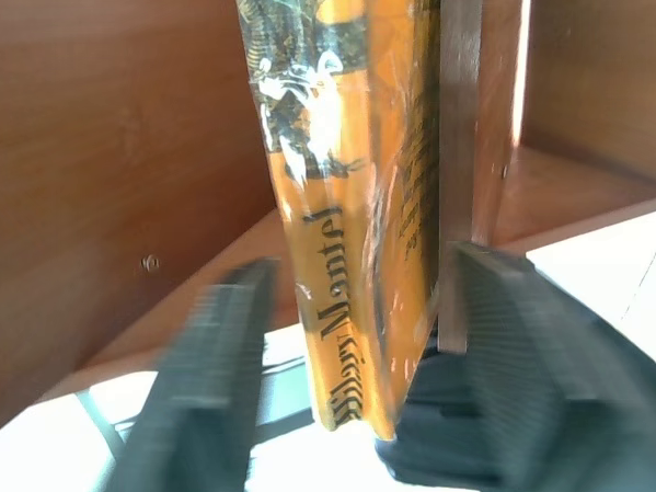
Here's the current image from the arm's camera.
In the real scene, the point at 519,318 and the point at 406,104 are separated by 0.050 meters, point to point.
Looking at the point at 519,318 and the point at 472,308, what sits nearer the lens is the point at 519,318.
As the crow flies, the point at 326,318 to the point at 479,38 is 0.077 meters.
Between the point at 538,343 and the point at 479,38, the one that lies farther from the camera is the point at 479,38.
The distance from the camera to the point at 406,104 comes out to 0.094 meters.
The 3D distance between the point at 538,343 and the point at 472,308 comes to 0.036 meters.
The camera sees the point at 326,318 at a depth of 0.096 meters.
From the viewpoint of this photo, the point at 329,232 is 0.086 meters away.
